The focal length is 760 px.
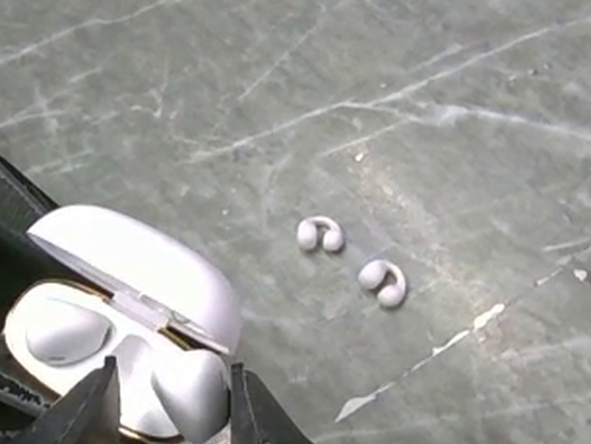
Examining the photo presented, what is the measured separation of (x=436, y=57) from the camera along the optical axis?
0.49m

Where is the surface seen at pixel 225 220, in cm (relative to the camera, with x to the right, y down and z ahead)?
(-4.5, -0.1, 48.8)

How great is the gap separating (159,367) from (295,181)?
33.9 cm

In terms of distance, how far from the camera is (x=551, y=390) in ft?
1.33

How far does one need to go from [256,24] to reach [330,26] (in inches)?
2.04

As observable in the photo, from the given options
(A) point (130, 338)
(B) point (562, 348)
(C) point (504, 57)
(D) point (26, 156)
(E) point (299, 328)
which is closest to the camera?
(A) point (130, 338)

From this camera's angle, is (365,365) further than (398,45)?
No

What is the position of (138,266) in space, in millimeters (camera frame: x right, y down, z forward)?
(-32, 9, 152)

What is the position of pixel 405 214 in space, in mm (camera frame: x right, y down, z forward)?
(64, -4, 461)

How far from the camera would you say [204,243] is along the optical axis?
0.49 m

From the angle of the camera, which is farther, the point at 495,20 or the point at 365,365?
the point at 495,20

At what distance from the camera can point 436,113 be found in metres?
0.48

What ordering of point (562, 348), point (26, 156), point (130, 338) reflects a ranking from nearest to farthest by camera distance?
1. point (130, 338)
2. point (562, 348)
3. point (26, 156)

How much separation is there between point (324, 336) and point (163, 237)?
0.30 m

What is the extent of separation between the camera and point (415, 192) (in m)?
0.47

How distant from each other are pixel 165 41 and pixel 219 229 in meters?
0.16

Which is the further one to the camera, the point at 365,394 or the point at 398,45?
the point at 398,45

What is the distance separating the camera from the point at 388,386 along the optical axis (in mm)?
426

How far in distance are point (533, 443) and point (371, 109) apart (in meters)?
0.22

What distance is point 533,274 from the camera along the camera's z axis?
0.43 metres

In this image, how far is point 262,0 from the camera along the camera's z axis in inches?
21.37

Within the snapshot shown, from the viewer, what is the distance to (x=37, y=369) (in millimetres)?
162

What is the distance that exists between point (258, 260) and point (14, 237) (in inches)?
11.92
